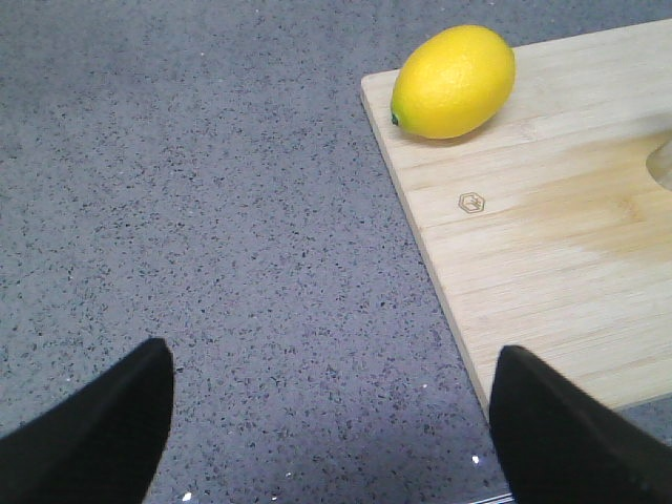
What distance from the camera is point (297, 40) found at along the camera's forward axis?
0.455 meters

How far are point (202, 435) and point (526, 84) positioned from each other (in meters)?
0.331

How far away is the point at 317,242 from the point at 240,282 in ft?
0.183

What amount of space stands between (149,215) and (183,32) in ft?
0.660

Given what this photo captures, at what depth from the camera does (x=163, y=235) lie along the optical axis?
34.4 centimetres

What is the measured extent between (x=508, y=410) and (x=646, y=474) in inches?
1.43

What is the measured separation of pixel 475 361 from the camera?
0.280 metres

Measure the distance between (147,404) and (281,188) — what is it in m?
0.272

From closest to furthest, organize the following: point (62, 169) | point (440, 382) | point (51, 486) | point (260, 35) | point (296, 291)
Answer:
point (51, 486) < point (440, 382) < point (296, 291) < point (62, 169) < point (260, 35)

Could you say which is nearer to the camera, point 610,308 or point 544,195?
point 610,308

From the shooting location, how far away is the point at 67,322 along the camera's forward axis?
312 millimetres

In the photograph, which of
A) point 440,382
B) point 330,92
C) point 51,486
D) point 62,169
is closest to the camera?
point 51,486

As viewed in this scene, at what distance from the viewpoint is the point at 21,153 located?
15.24 inches

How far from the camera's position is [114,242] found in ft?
1.122

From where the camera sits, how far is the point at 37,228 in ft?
1.147

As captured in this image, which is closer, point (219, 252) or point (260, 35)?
point (219, 252)

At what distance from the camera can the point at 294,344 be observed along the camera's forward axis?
30.1cm

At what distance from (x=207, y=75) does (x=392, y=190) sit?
191 millimetres

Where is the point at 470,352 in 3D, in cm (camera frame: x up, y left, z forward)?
(-6.6, -7.3, 28.2)

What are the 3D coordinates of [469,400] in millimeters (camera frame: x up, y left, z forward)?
(-92, -72, 281)

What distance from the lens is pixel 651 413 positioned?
0.896 feet

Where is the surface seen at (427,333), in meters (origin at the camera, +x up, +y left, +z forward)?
(-0.060, -0.053, 0.302)

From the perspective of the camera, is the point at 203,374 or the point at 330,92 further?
the point at 330,92
